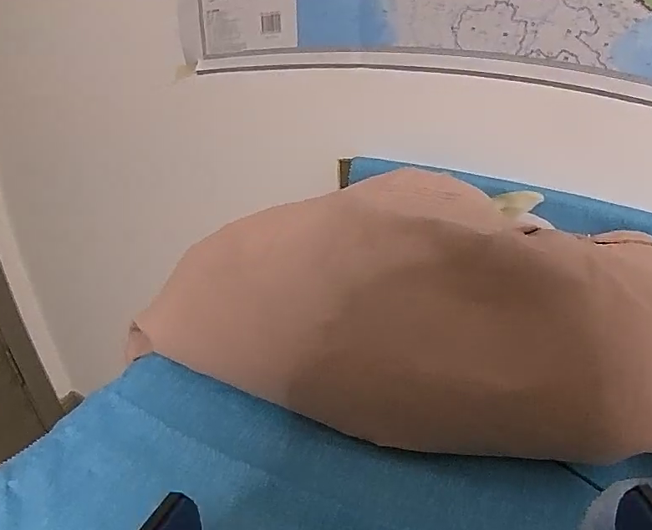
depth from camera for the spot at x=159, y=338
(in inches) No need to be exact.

13

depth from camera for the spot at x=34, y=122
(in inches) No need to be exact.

30

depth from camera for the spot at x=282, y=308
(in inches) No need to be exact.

12

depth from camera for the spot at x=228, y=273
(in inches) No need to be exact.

14

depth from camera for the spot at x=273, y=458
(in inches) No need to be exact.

10

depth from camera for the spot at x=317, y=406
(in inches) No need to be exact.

10

